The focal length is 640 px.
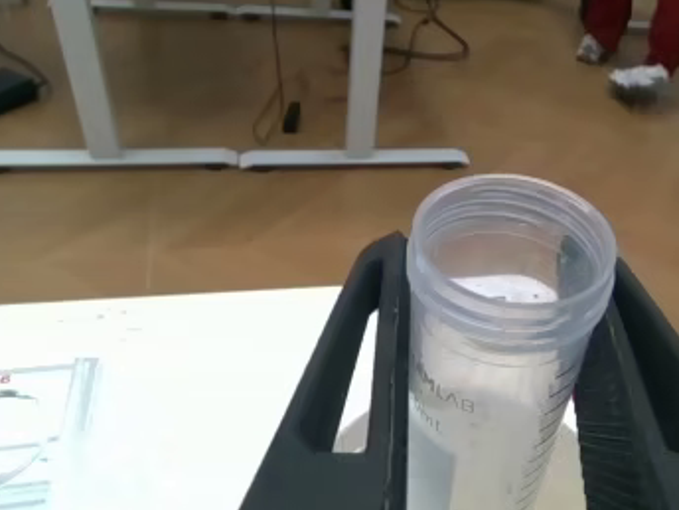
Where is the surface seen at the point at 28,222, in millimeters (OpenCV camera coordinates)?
(-647, -66, 1469)

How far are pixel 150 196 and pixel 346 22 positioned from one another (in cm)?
119.3

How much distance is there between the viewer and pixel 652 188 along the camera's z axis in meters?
1.695

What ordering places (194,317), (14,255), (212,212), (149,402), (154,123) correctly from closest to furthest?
(149,402) < (194,317) < (14,255) < (212,212) < (154,123)

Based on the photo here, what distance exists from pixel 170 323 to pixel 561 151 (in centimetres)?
171.1

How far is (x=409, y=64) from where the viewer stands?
2177mm

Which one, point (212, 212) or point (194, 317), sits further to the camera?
point (212, 212)

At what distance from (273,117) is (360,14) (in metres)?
0.513

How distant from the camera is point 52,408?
10.46 inches

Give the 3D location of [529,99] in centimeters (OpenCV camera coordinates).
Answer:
(62.0, -50.3, 203.9)

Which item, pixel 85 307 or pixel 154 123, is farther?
pixel 154 123

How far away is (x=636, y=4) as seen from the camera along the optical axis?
9.180 ft

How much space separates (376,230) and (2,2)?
1614 mm

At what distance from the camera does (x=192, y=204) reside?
1.544 meters

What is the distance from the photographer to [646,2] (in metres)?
2.836

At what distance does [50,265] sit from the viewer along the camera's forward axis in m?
1.371

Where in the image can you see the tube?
(500, 380)

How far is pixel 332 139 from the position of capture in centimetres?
179.4
